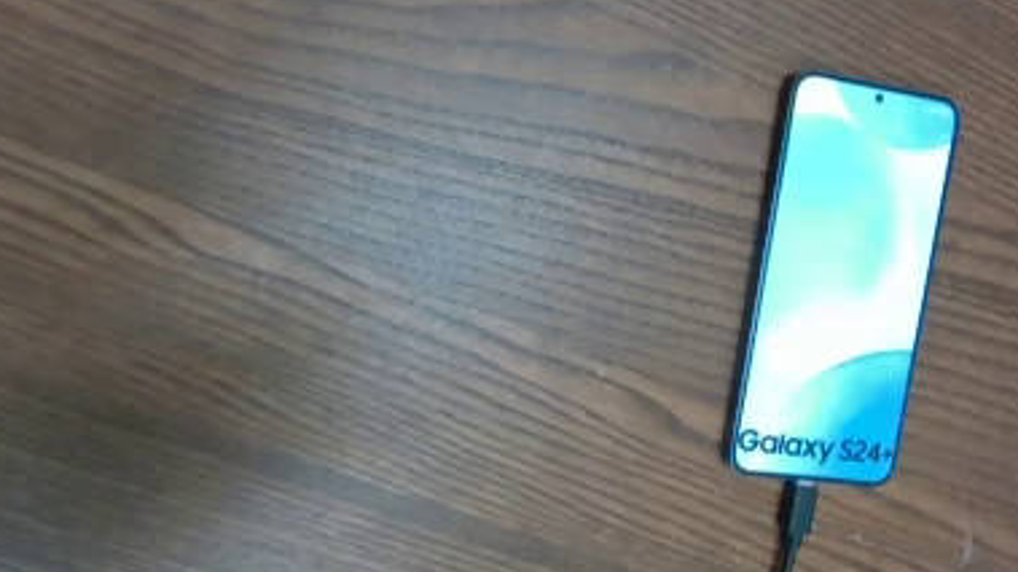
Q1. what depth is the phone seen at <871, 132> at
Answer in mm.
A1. approximately 337 mm

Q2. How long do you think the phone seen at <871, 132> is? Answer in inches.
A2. approximately 6.2 in

